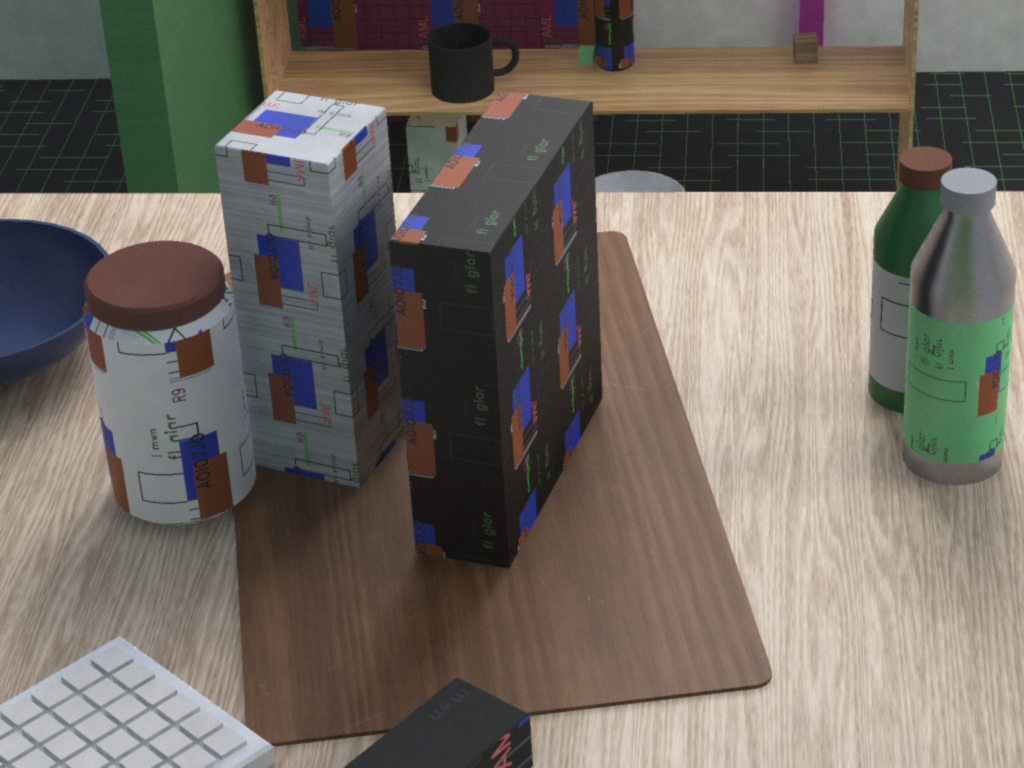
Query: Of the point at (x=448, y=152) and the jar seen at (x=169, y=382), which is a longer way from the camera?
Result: the point at (x=448, y=152)
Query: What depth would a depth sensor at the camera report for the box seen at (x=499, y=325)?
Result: about 1.29 m
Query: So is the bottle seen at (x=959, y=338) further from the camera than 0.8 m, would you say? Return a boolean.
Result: true
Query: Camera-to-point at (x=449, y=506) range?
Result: about 1.36 m
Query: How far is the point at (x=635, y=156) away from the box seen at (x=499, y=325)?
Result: about 2.41 m
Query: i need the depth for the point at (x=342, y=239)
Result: about 1.36 m
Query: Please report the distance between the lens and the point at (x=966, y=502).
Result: about 1.41 m
